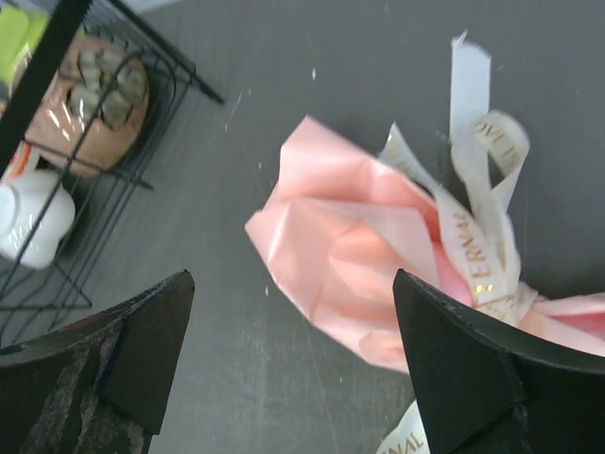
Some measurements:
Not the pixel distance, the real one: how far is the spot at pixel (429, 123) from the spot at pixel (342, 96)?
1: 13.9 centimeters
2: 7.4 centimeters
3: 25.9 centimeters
2
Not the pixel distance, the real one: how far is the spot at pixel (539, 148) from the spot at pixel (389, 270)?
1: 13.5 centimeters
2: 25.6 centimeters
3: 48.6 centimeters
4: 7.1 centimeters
1
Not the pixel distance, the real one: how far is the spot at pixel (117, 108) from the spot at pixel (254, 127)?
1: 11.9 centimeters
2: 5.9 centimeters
1
